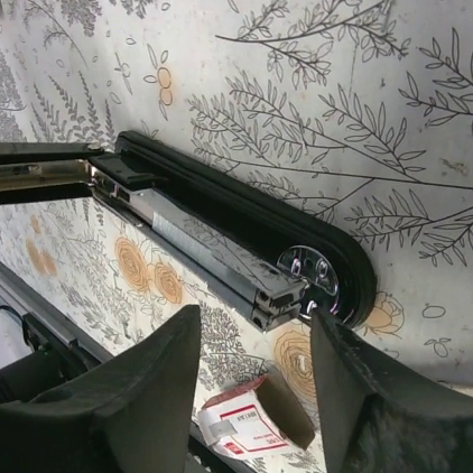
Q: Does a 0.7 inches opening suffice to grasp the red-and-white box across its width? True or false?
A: false
